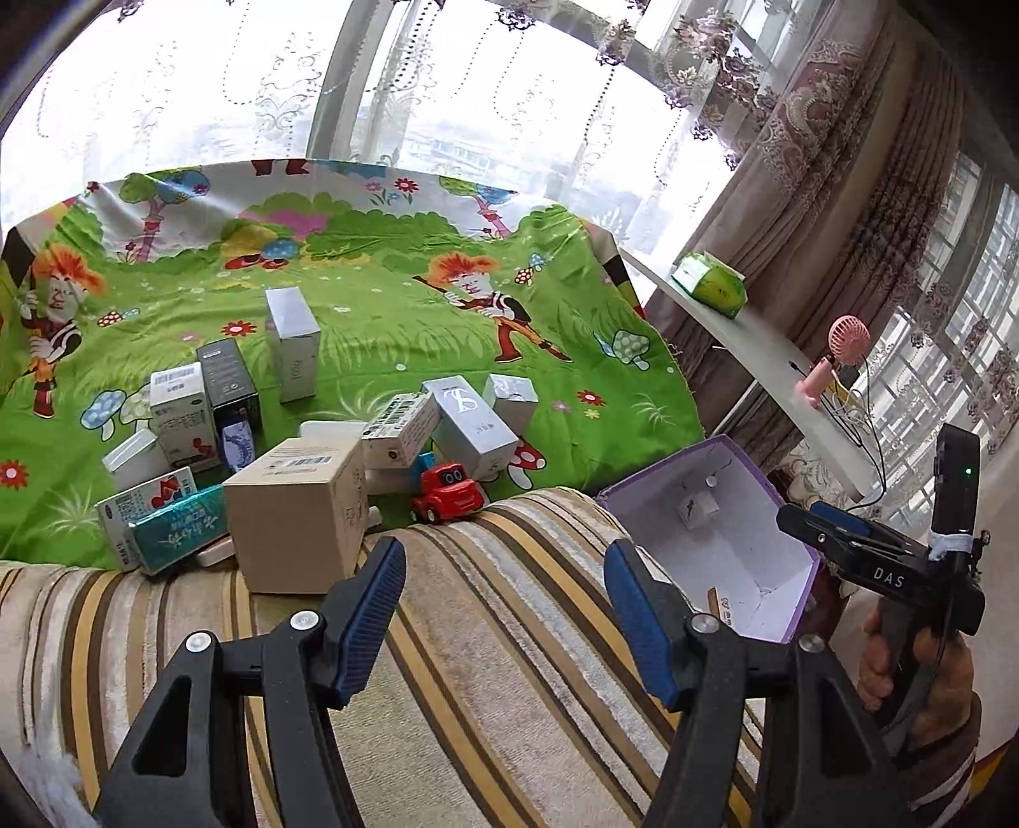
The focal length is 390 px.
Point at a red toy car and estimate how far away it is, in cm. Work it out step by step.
Location: (446, 494)
Opposite edges: (438, 464), (454, 520)
Size in pixels = √((454 − 438)² + (520 − 464)²) = 58 px
Actual size ≈ 3.6 cm
Depth = focal length × actual size ÷ size in pixels = 390 × 3.6 ÷ 58 = 24.2 cm
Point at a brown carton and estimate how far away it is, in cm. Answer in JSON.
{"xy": [297, 510], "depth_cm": 13.8}
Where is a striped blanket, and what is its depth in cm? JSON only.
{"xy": [510, 637], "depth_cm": 15.1}
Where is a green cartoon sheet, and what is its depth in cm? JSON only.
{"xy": [383, 319], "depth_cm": 42.5}
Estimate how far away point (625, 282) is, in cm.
53.6
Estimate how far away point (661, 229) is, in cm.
88.8
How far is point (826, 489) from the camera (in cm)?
127.9
